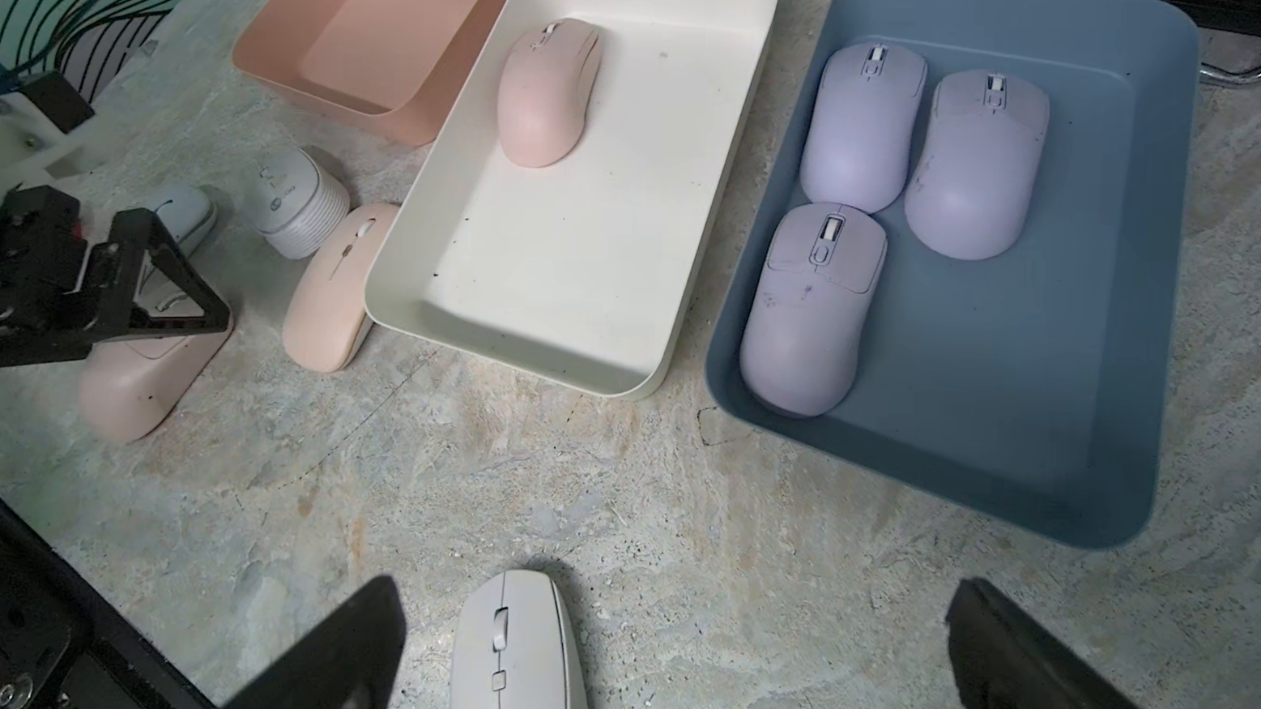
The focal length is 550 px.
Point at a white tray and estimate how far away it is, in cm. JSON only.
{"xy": [592, 242], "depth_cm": 34.9}
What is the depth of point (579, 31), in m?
0.382
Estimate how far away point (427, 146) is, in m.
0.408
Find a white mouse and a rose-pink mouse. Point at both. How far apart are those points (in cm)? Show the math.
White mouse: at (517, 680), depth ≈ 24.2 cm
Rose-pink mouse: at (546, 94), depth ≈ 35.7 cm
Offset across the image ≈ 28.3 cm
Depth offset = 35.7 - 24.2 = 11.5 cm
Straight-line distance = sqrt(offset across the image^2 + depth offset^2) = sqrt(28.3^2 + 11.5^2) = 30.5 cm
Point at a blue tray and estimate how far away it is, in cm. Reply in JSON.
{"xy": [1013, 368], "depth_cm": 27.7}
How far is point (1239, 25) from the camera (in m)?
0.306
